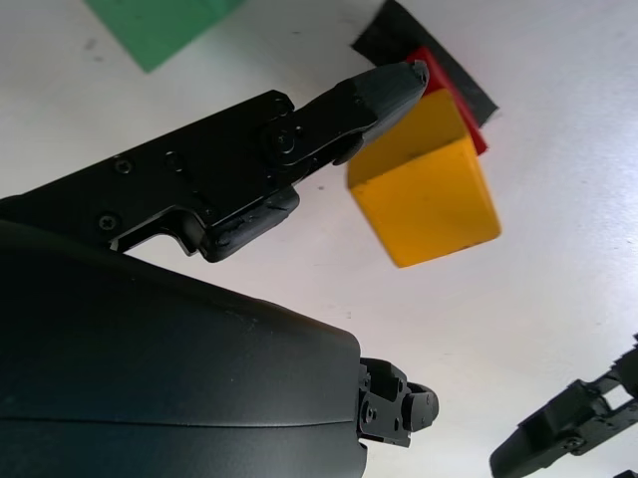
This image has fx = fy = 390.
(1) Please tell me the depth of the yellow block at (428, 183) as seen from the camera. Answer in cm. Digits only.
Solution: 14.1
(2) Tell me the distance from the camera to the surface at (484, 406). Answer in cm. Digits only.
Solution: 43.7
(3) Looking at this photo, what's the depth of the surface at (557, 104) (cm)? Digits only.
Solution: 21.5
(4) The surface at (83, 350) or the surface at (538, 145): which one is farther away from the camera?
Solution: surface at (538, 145)
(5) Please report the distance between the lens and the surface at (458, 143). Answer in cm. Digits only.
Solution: 13.1
